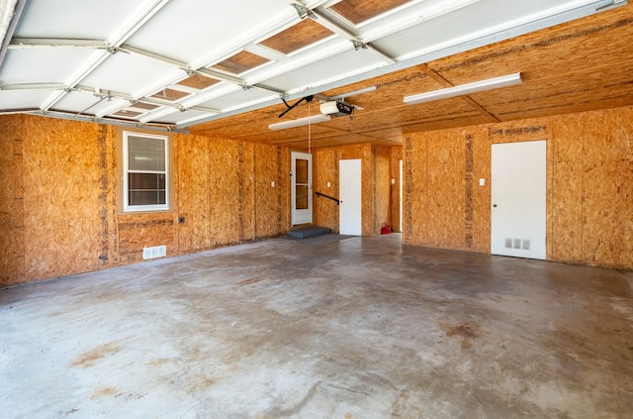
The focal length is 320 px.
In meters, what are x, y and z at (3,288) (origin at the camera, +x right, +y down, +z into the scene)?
(-4.39, 1.11, 4.42)

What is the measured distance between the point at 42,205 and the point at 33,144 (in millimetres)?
919

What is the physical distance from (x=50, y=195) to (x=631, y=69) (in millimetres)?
7804

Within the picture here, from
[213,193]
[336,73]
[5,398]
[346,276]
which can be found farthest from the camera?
[213,193]

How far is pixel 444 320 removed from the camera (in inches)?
125

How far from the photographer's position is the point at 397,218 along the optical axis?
995 cm

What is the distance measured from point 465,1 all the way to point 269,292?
355 cm

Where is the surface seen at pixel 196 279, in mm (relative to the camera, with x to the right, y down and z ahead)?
(-1809, 1057, 4746)

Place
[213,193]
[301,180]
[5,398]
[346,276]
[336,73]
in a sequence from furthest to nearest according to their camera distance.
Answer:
[301,180] → [213,193] → [346,276] → [336,73] → [5,398]

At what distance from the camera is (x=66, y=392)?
2.08 metres

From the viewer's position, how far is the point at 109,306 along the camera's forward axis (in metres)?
3.67

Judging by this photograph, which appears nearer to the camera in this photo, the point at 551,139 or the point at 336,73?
the point at 336,73

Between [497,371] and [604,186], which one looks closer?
[497,371]

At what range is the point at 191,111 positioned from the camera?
496 cm

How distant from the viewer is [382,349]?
2.61 meters

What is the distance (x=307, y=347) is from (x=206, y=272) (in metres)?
3.03

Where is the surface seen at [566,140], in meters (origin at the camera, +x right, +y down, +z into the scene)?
(4.36, -1.21, 5.50)

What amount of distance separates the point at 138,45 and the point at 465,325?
3.82 m

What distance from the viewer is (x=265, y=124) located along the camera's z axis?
5848 millimetres

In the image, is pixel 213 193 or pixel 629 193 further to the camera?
pixel 213 193

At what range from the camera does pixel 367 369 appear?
90.7 inches

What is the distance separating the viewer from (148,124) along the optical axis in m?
5.79

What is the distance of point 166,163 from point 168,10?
4.66m
